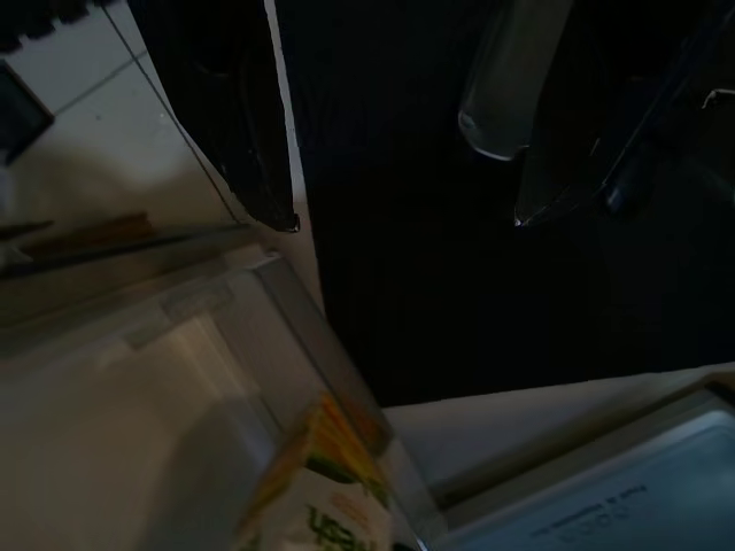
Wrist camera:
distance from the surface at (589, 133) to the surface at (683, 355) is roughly 77.8 centimeters
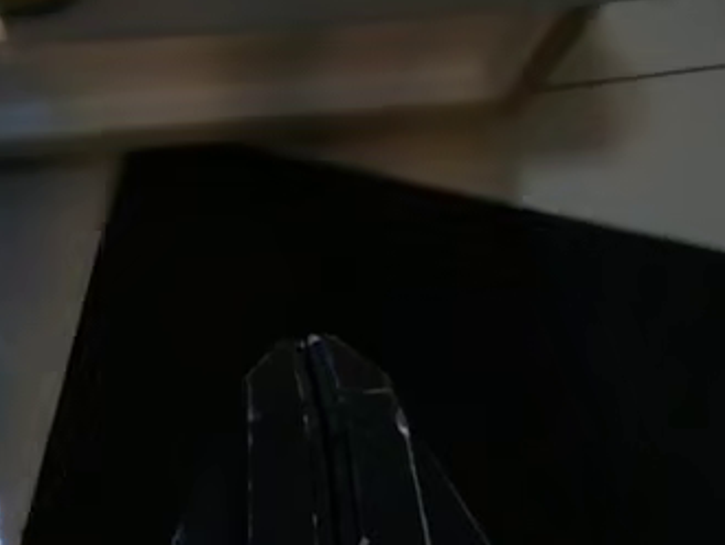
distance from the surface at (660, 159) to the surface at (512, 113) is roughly 14.1 centimeters
